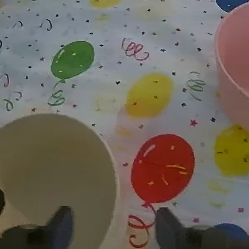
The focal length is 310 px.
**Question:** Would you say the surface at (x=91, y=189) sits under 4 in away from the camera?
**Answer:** no

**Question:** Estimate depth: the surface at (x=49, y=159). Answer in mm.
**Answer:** Approximately 190 mm.

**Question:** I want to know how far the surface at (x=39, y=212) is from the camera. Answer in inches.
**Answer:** Close to 7.3 in.

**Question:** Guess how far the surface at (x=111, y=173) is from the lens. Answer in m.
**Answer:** Maybe 0.163 m.

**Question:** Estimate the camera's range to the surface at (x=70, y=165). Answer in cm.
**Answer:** Its depth is about 18.5 cm.

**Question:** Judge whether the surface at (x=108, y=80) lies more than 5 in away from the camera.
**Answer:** yes

